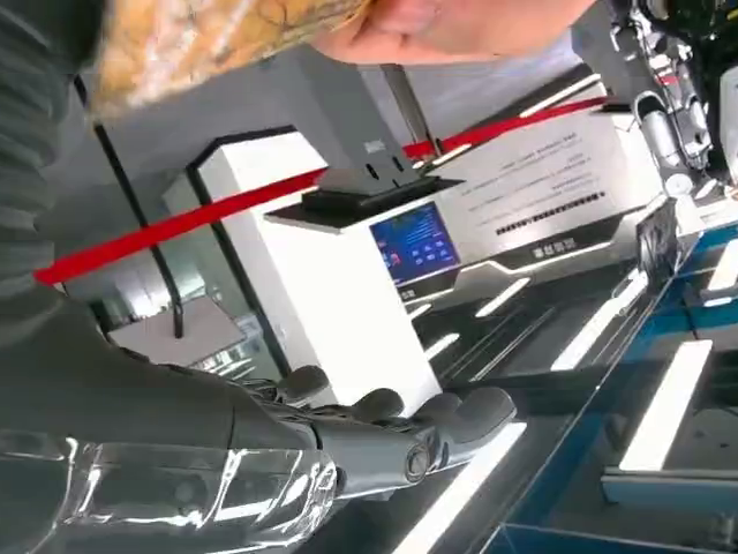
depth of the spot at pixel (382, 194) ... 126.8 cm
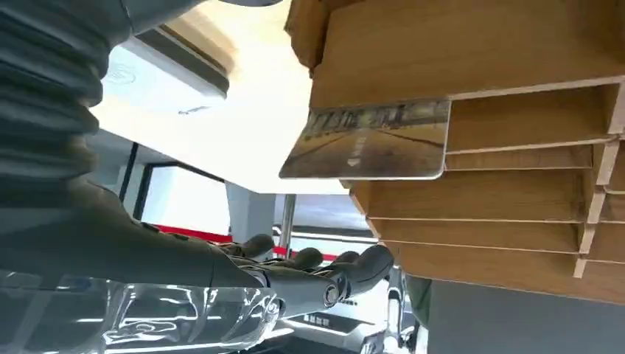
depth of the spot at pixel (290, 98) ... 30.0 cm
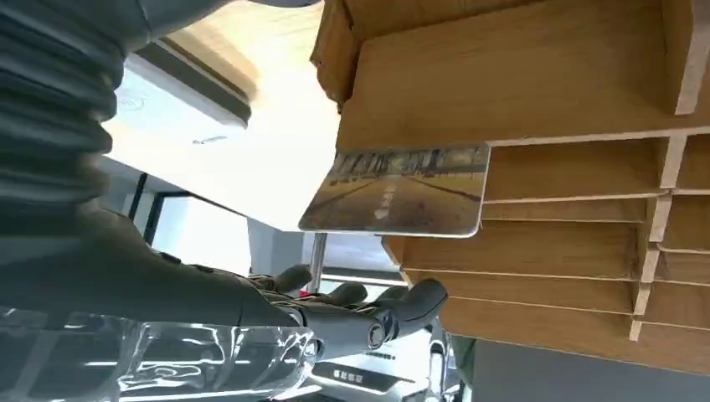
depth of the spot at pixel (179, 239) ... 329.3 cm
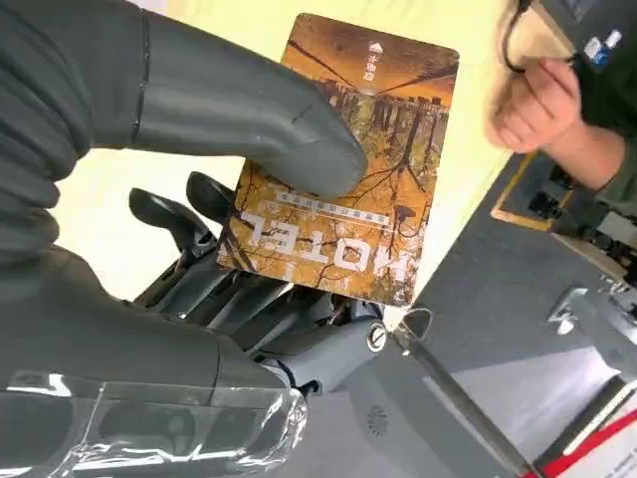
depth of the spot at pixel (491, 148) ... 47.5 cm
